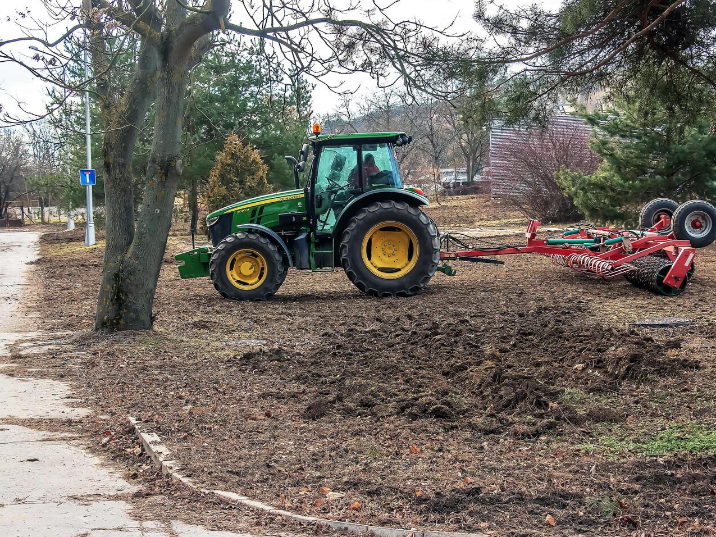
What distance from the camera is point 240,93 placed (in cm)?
2626

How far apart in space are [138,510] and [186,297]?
915cm

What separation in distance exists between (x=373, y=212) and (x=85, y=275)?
9.49 metres

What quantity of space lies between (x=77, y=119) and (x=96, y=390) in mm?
20124

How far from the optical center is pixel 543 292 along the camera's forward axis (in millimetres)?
12269

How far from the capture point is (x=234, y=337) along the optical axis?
32.7 ft

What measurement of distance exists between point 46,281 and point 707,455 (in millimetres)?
16466

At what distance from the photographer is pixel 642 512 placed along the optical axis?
14.0ft

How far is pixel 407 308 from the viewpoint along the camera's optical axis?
1160 centimetres

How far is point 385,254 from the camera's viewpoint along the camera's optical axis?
12887mm

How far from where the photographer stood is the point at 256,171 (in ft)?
74.5

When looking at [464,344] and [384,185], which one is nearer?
[464,344]

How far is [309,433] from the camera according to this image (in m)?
5.95

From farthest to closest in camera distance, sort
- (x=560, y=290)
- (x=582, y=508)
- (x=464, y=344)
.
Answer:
(x=560, y=290)
(x=464, y=344)
(x=582, y=508)

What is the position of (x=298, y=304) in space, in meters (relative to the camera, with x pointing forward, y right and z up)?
(12.41, -0.96, -0.59)

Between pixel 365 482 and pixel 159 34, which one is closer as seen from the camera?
pixel 365 482

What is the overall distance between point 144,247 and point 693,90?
22.7ft

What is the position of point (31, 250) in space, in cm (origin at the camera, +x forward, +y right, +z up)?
(2920, -1250, 70)

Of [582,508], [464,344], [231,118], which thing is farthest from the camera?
[231,118]

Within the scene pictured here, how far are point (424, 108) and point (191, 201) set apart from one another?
95.7 feet

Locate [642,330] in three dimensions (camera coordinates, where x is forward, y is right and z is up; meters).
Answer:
(9.10, 3.33, -0.72)

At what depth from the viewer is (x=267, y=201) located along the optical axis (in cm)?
1320
